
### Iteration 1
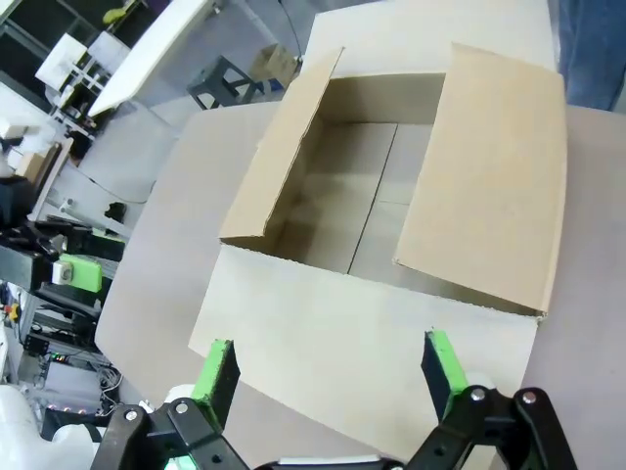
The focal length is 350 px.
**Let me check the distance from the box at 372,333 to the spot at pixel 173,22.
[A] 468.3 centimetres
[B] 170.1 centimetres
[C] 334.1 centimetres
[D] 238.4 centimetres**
[B]

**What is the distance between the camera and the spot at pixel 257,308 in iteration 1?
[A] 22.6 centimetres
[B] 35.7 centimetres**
[B]

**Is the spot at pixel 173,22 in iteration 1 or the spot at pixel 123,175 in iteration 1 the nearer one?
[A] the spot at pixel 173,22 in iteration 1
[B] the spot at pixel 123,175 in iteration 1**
[A]


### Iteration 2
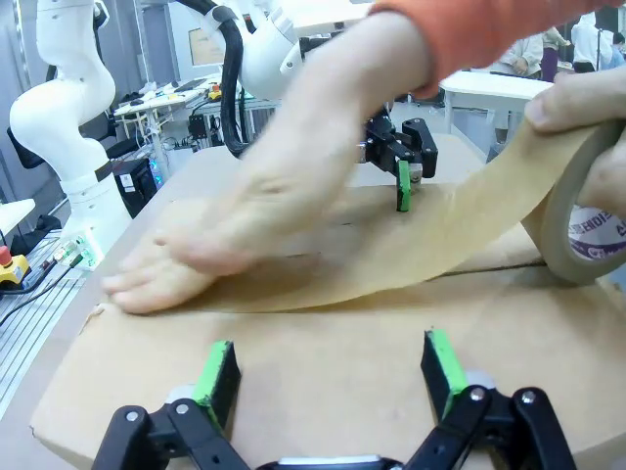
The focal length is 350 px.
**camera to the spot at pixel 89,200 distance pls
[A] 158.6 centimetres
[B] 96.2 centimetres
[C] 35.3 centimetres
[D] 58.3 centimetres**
[D]

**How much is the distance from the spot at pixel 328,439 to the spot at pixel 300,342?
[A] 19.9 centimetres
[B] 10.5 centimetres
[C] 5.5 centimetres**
[C]

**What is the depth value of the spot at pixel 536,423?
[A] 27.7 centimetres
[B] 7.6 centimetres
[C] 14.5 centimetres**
[B]

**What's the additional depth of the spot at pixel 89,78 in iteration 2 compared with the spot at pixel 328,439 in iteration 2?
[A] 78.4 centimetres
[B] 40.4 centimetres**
[B]

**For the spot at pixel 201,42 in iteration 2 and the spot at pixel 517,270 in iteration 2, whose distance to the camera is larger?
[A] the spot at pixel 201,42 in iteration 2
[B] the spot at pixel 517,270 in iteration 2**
[A]

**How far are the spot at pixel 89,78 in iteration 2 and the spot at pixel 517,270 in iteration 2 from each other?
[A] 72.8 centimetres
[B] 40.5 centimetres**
[A]

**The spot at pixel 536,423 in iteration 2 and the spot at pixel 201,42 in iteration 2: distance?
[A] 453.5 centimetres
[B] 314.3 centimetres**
[B]

